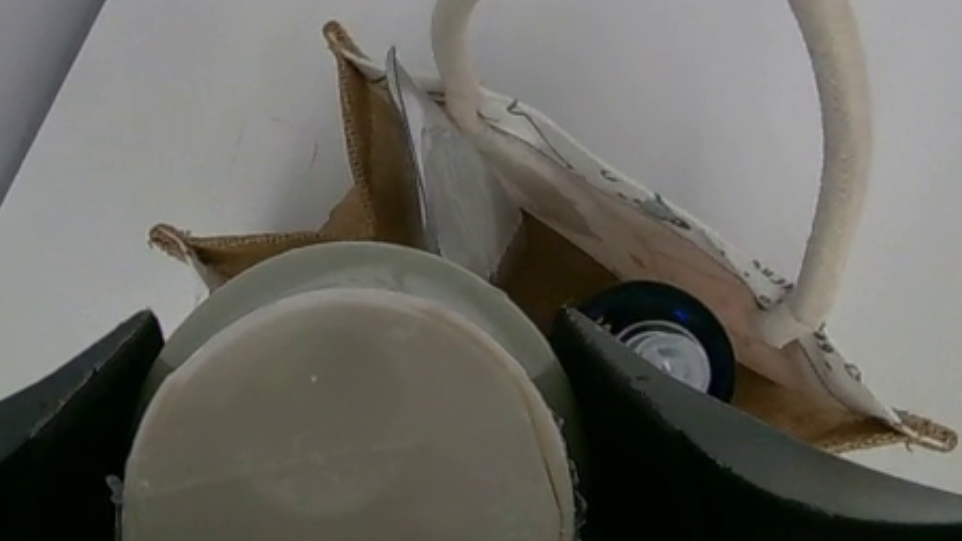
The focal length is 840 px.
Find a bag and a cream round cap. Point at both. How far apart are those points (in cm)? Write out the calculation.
Bag: at (580, 261), depth ≈ 37.8 cm
Cream round cap: at (351, 514), depth ≈ 8.9 cm
Difference across the image ≈ 9.8 cm
Depth difference = 37.8 − 8.9 = 28.9 cm
Total distance = √(difference across the image² + depth difference²) = √(9.8² + 28.9²) = 30.5 cm
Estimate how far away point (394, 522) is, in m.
0.09
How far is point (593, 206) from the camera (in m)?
0.29
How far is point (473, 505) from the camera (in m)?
0.09
